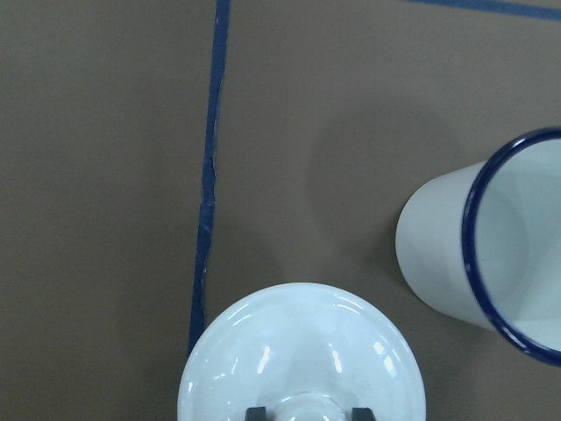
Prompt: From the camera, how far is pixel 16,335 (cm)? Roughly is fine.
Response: Pixel 16,335 sits about 25cm away.

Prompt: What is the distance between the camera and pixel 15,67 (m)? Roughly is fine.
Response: Its depth is about 0.26m.

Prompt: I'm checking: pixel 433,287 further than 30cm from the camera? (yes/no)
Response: no

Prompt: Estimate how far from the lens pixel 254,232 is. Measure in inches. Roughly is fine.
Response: Looks like 10in.

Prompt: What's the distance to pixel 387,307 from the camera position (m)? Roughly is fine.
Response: The camera is 0.27m from pixel 387,307.

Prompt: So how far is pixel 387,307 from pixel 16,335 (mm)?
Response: Roughly 232mm.

